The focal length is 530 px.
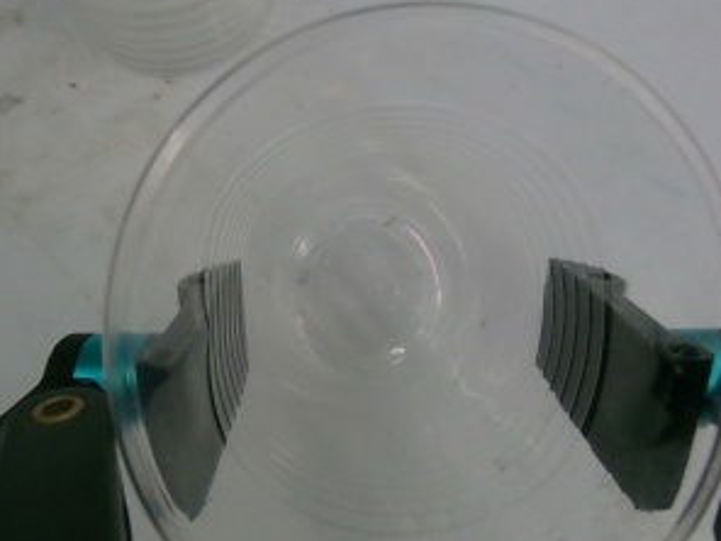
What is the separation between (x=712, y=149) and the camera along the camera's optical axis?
0.188m

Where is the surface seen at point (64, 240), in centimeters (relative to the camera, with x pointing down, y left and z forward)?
(-0.9, 8.9, 15.4)

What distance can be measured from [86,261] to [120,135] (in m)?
0.042

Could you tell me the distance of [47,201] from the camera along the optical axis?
157 millimetres

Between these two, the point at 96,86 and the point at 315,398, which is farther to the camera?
the point at 96,86

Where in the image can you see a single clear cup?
[425,286]

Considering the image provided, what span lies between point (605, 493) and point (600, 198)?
8.6 centimetres

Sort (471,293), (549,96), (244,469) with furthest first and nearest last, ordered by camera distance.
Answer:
(549,96) > (471,293) > (244,469)

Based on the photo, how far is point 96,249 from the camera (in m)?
0.155

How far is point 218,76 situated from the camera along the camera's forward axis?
6.75 inches

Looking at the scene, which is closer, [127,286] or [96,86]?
[127,286]

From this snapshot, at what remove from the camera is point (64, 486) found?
2.05 inches

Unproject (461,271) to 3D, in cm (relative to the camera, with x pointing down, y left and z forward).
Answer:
(0.0, -2.9, 15.7)

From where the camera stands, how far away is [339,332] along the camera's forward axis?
0.148m

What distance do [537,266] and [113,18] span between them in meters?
0.142

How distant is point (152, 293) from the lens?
0.146m

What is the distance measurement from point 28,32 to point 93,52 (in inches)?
0.90

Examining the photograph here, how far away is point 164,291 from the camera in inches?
5.81
